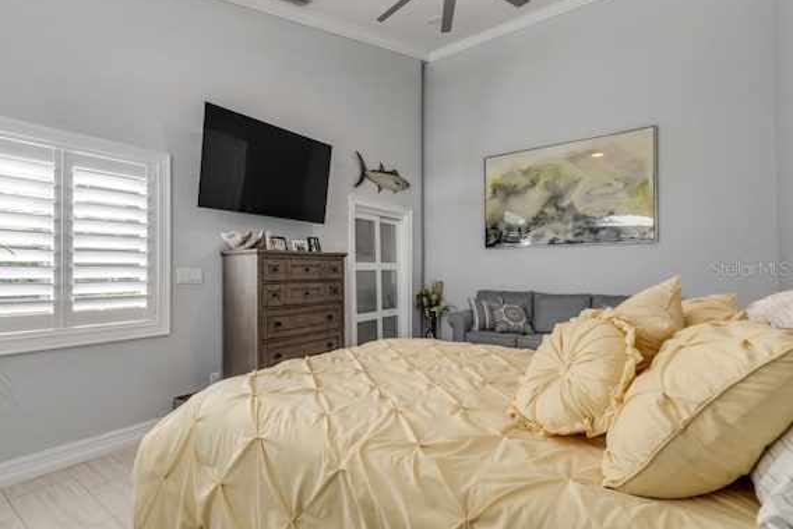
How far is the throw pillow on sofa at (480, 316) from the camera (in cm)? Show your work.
Opposite edges: (476, 297), (476, 331)
True size ≈ 33.9 cm
Size in the image = 331 − 297 = 34 px
Focal length ≈ 440 px
Depth = focal length × true size ÷ size in the image = 440 × 33.9 ÷ 34 = 438.7 cm
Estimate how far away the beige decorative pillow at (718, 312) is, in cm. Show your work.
Opposite edges: (684, 318), (744, 310)
True size ≈ 21.6 cm
Size in the image = √((744 − 684)² + (318 − 310)²) = 61 px
Depth = focal length × true size ÷ size in the image = 440 × 21.6 ÷ 61 = 155.8 cm
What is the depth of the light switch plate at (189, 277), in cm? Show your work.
Opposite edges: (174, 276), (203, 276)
True size ≈ 21.8 cm
Size in the image = 203 − 174 = 29 px
Depth = focal length × true size ÷ size in the image = 440 × 21.8 ÷ 29 = 330.8 cm
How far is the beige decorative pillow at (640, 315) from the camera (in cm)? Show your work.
Opposite edges: (615, 321), (680, 277)
True size ≈ 23.9 cm
Size in the image = √((680 − 615)² + (321 − 277)²) = 78 px
Depth = focal length × true size ÷ size in the image = 440 × 23.9 ÷ 78 = 134.8 cm
